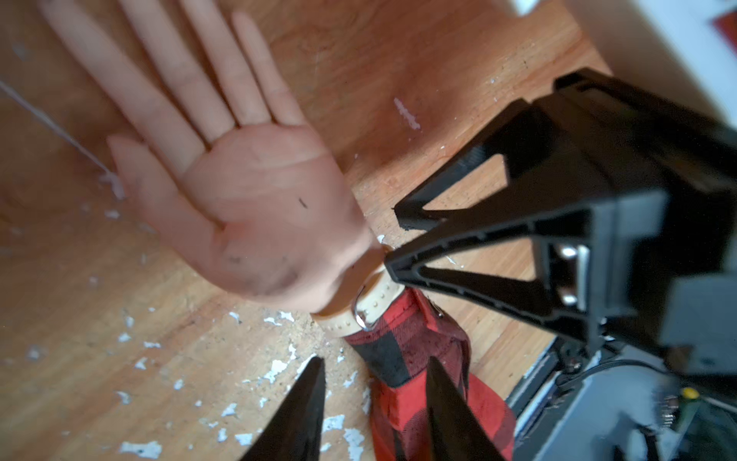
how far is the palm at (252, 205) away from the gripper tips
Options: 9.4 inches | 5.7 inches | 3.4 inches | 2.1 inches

3.4 inches

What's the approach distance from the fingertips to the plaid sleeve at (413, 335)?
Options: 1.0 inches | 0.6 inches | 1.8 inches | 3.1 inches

1.8 inches

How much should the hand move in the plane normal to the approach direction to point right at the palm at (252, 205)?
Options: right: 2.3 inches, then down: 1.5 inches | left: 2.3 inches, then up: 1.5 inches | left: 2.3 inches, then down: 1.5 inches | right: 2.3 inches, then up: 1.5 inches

left: 2.3 inches, then up: 1.5 inches

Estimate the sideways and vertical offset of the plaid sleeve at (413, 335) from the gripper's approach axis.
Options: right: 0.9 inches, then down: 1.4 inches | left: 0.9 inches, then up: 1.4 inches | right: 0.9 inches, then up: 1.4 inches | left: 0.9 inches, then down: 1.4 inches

right: 0.9 inches, then down: 1.4 inches

